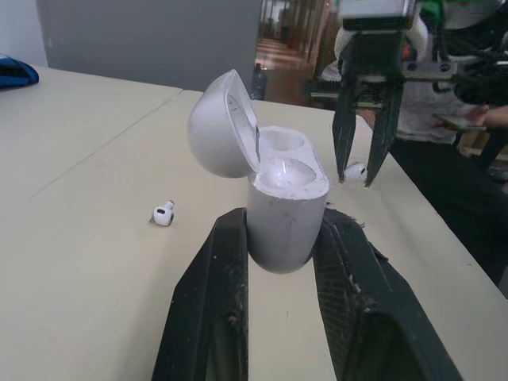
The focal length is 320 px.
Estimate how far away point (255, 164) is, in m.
0.078
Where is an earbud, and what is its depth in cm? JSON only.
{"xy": [163, 214], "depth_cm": 25.5}
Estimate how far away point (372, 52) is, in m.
0.204
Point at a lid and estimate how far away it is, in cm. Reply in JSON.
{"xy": [223, 134], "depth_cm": 7.0}
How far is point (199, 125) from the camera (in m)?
0.072
